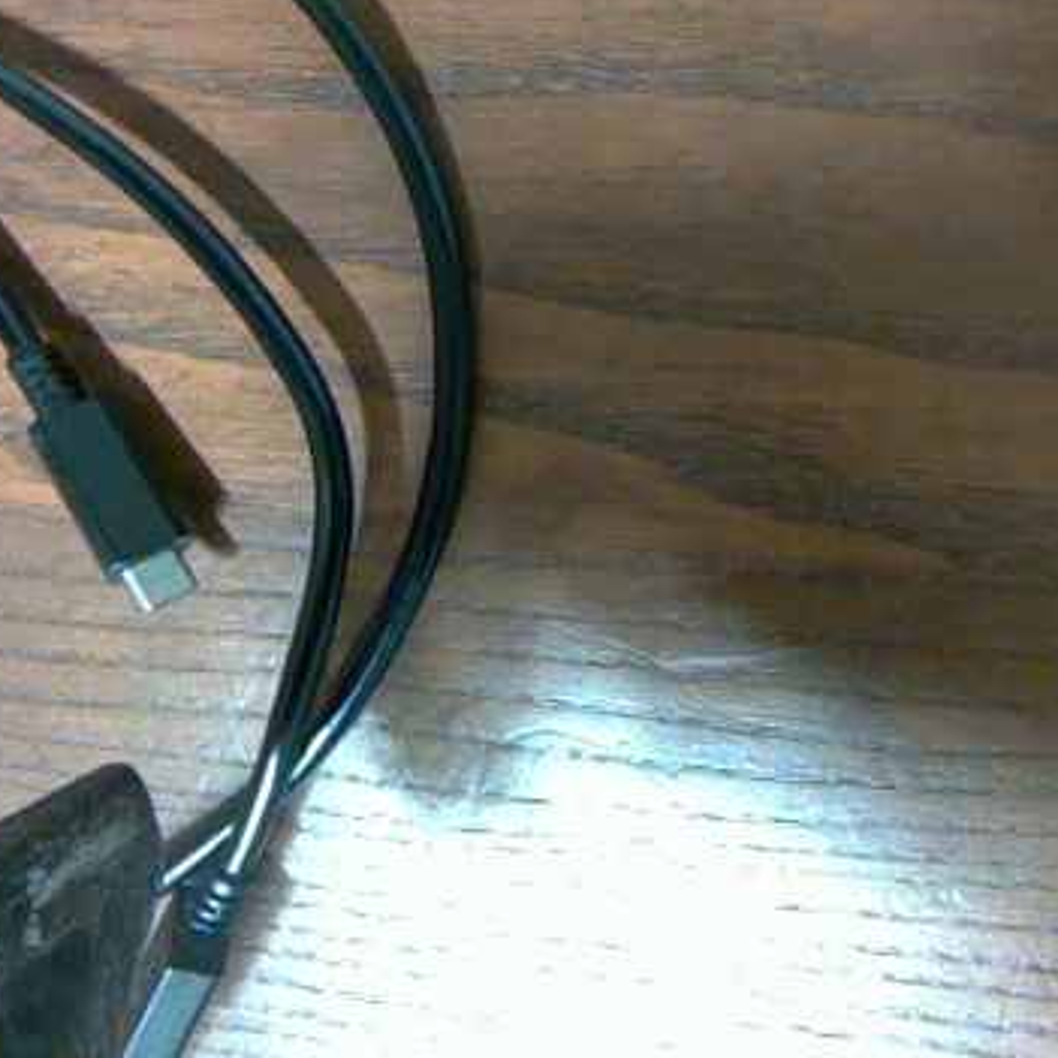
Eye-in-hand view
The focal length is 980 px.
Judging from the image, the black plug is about 1.4 inches long.
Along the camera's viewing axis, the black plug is 4.8 inches out.
